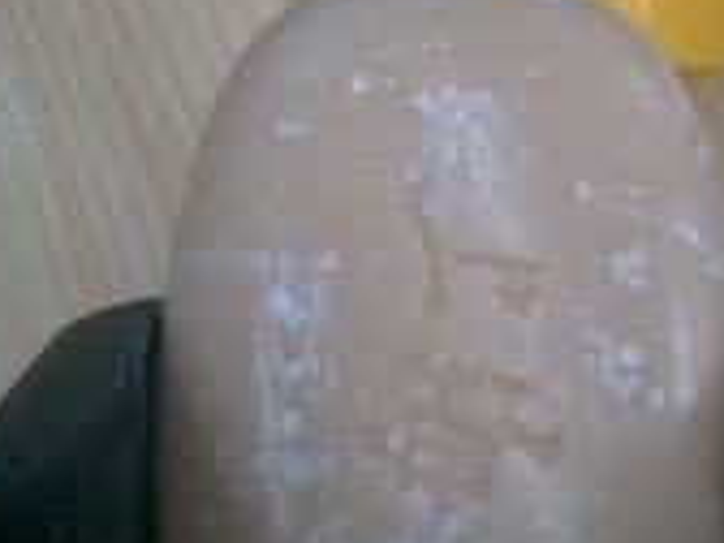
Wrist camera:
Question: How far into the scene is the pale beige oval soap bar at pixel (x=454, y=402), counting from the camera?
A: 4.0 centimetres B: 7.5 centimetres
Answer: B: 7.5 centimetres

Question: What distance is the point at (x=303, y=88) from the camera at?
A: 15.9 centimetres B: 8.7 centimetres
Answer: B: 8.7 centimetres

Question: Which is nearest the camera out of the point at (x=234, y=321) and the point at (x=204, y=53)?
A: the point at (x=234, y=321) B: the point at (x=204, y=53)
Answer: A: the point at (x=234, y=321)

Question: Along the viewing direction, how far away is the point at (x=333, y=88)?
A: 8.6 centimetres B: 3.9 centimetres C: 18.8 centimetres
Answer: A: 8.6 centimetres

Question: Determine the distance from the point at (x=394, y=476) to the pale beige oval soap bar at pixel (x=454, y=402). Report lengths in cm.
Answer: 0.8 centimetres

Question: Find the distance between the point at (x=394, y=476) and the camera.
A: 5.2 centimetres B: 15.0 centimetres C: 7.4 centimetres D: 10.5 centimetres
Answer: C: 7.4 centimetres

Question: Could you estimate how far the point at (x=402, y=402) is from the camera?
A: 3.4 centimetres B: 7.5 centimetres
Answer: B: 7.5 centimetres

